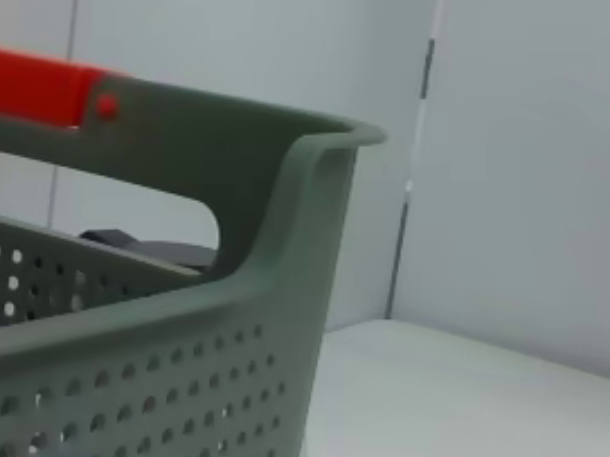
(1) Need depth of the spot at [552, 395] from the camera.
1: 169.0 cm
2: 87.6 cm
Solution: 2
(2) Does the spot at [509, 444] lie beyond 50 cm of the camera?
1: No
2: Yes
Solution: 2
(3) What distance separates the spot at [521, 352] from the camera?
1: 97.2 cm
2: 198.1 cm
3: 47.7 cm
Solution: 1
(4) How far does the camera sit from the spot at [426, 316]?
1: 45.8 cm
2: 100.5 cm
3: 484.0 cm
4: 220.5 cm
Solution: 2
